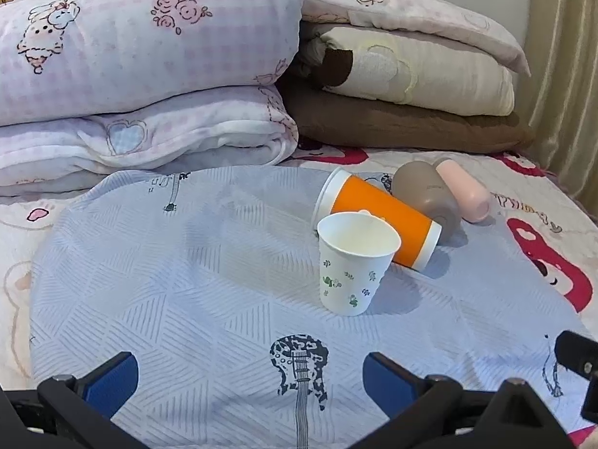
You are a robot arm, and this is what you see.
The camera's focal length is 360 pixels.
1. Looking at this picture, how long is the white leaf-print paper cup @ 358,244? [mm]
96 mm.
